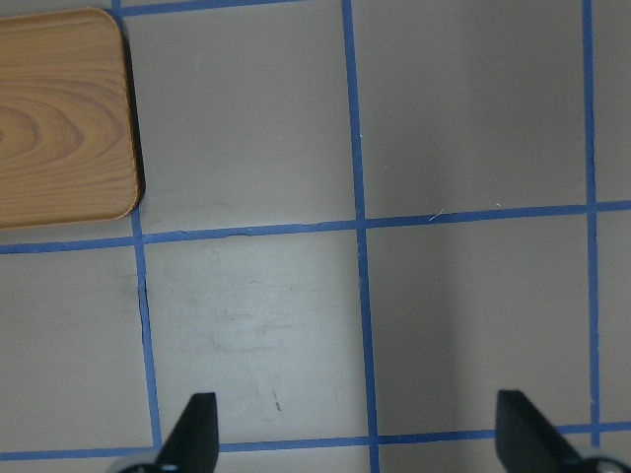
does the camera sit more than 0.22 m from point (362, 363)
Yes.

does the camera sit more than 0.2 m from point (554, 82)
Yes.

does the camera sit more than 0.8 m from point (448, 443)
No.

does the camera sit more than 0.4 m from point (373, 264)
Yes.

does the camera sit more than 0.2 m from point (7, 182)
Yes.

